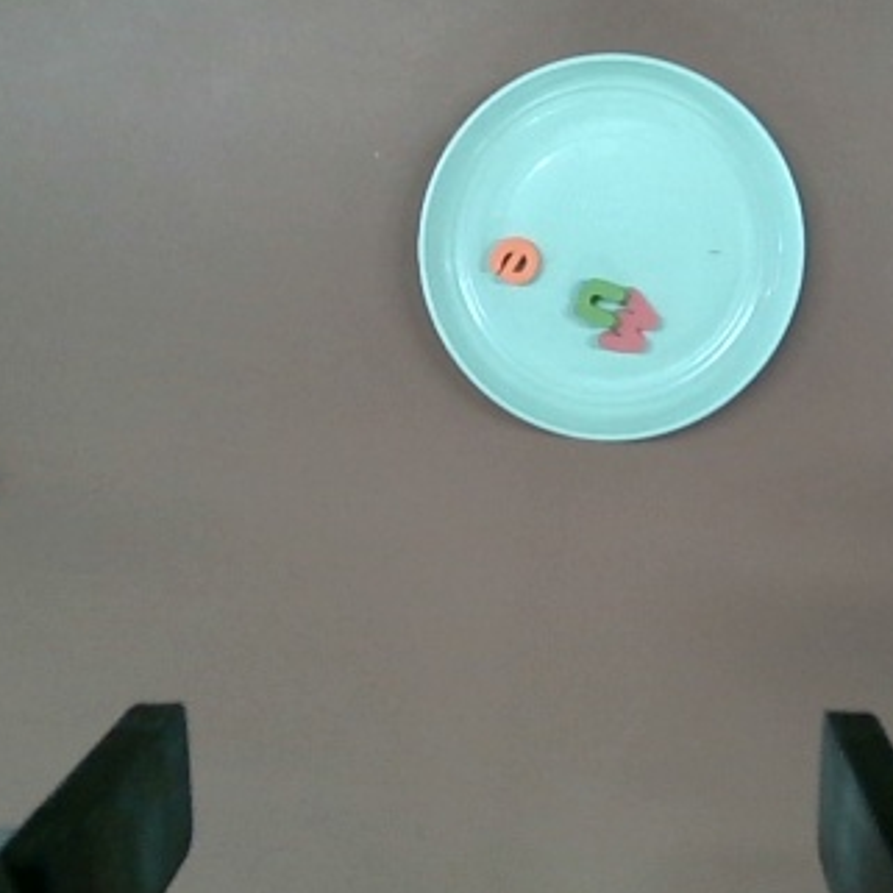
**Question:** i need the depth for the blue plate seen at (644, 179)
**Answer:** Depth: 56.9 cm.

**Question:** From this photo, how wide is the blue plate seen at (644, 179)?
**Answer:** Approximately 19.8 cm.

